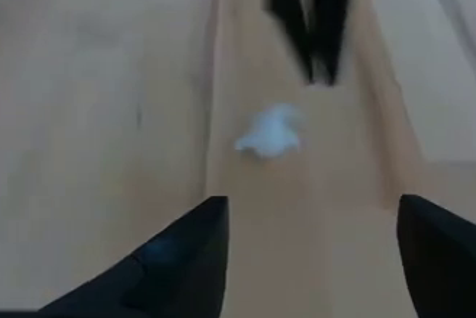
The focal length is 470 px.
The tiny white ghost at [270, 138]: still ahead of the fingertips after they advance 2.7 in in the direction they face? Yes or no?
Yes.
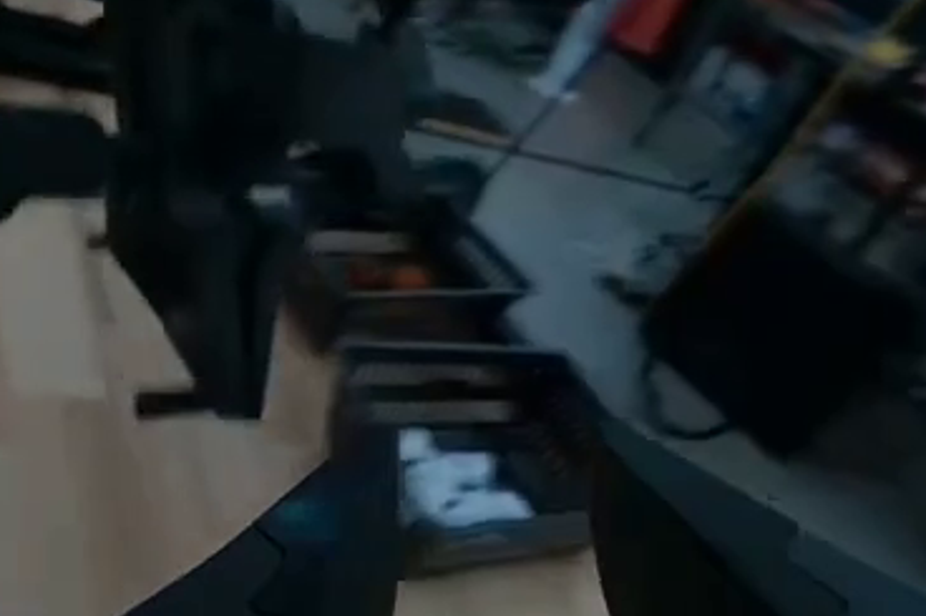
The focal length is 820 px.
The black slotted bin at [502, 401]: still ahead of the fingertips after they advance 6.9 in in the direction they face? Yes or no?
Yes.
